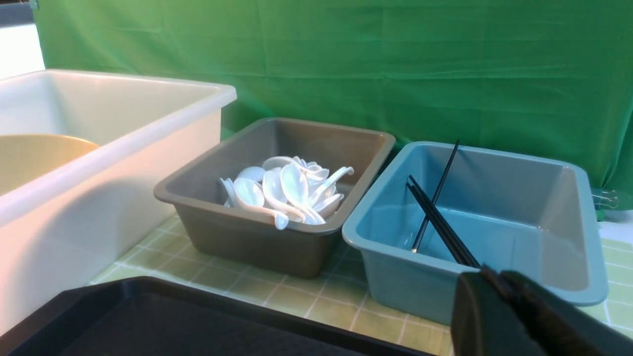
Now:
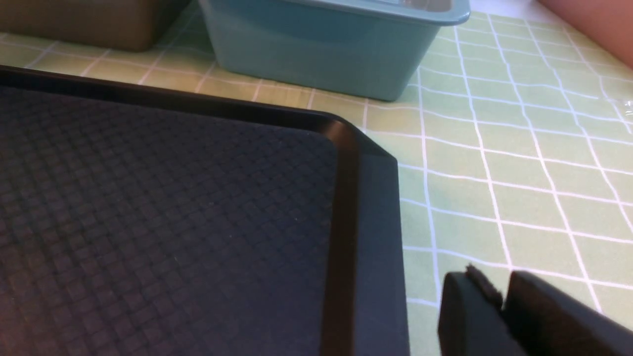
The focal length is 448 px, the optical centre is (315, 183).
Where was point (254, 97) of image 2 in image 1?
[401, 334]
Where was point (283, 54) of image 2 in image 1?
[429, 300]
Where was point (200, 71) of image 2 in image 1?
[356, 302]
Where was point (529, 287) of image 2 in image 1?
on the gripper
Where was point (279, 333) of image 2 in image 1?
out of view
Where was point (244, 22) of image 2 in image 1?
[397, 275]
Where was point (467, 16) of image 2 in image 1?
[604, 294]
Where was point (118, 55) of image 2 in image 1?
[293, 282]
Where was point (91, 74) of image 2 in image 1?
[272, 301]
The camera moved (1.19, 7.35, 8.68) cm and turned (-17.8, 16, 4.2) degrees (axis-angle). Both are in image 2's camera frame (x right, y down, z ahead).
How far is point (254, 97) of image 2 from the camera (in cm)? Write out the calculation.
Match in image 1: (401, 334)
Lens distortion: small
Without the rotation = (401, 334) rotated by (17.8, -16, -4.2) degrees = (278, 186)
Parallax in y = 186 - 97 = 89 px
Pixels from centre = 186 - 183 = 3 px
Depth = (focal length * move down - pixels from centre * move ahead) / parallax = (448 * 7.35 - 3 * 8.68) / 89 = (3292.8 - 26.04) / 89 = 3266.76 / 89 = 36.7 cm
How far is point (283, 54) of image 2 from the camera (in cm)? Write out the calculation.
Match in image 1: (429, 300)
Lens distortion: small
Without the rotation = (429, 300) rotated by (17.8, -16, -4.2) degrees = (302, 152)
Parallax in y = 152 - 54 = 98 px
Pixels from centre = 152 - 183 = -31 px
Depth = (focal length * move down - pixels from centre * move ahead) / parallax = (448 * 7.35 - (-31) * 8.68) / 98 = (3292.8 - (-269.08)) / 98 = 3561.88 / 98 = 36.3 cm
